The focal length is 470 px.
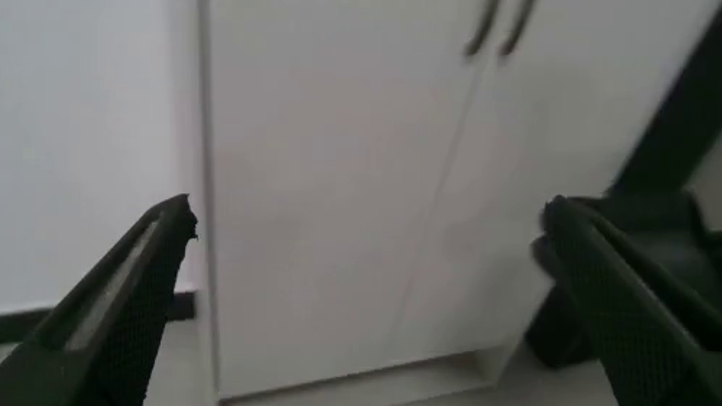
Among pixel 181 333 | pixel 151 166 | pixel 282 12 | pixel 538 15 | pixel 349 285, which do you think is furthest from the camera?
pixel 181 333

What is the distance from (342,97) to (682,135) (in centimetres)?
40.8

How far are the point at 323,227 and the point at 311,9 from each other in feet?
0.62

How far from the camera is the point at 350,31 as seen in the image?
1.076 feet

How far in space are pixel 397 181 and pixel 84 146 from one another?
0.39 m

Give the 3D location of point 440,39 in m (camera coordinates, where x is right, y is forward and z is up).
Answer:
(0.058, 0.359, 0.121)

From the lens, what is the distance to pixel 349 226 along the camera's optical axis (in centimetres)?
43.7

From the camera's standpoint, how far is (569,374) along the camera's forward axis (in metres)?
0.85

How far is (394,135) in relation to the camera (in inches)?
15.50

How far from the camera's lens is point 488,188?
0.47 meters

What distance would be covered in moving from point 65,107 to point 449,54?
0.43m

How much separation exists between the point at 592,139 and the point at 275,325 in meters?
0.38

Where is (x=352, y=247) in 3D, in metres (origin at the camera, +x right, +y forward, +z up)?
(-0.010, 0.455, -0.044)

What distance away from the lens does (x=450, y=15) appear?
1.151 feet

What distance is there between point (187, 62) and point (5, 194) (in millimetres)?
412

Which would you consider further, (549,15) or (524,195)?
(524,195)

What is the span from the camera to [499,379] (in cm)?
81.5

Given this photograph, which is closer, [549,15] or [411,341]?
[549,15]

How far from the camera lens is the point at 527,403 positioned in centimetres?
78.5

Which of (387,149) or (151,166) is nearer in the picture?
(387,149)

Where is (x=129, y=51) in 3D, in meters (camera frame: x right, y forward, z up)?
(-0.257, 0.510, 0.168)

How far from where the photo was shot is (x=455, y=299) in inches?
22.64

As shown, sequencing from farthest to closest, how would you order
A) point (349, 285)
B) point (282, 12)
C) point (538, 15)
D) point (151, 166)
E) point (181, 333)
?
point (181, 333), point (151, 166), point (349, 285), point (538, 15), point (282, 12)
